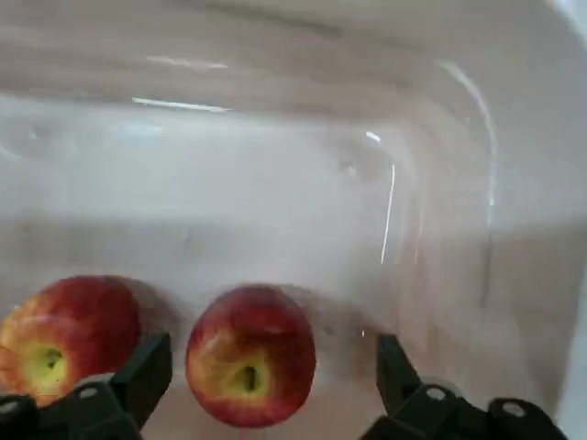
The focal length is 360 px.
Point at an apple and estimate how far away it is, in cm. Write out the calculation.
Location: (251, 350)
Edges: (186, 356), (315, 356)
Size in pixels = 315 - 186 = 129 px
Physical size: about 6.9 cm
Distance from the camera = focal length * physical size / size in pixels = 360 * 6.9 / 129 = 19.3 cm
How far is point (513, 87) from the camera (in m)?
0.13
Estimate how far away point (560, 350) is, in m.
0.13
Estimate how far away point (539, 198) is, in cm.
13.4
